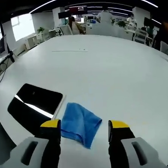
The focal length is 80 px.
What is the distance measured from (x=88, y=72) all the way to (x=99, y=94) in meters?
0.117

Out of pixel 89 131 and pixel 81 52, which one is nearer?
pixel 89 131

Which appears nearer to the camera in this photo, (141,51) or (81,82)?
(81,82)

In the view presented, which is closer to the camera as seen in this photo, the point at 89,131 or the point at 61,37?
the point at 89,131

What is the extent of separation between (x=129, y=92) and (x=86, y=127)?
185mm

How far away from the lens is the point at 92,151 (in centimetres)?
13.0

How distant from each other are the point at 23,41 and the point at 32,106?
15.191ft

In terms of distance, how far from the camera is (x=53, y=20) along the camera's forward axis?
11.446ft

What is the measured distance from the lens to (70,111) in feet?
0.646

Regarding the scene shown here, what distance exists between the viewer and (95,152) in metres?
0.127

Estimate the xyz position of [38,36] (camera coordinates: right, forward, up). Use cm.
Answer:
(-206.1, 269.2, 219.7)

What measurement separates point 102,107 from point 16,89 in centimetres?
37.0

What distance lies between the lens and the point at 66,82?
0.287 meters

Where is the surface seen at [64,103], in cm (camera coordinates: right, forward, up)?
(-5.6, 22.1, -5.6)

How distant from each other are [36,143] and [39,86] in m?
0.268

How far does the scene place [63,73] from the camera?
327 millimetres

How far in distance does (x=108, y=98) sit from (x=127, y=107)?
69 mm

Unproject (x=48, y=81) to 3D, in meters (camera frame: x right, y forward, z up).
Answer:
(-0.140, 0.292, 0.009)

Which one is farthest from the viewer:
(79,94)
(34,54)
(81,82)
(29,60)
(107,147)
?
(34,54)

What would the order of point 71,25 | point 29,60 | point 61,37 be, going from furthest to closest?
1. point 71,25
2. point 61,37
3. point 29,60

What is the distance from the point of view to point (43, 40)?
273.8cm

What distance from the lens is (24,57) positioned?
0.541m

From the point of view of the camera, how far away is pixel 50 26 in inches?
139.58
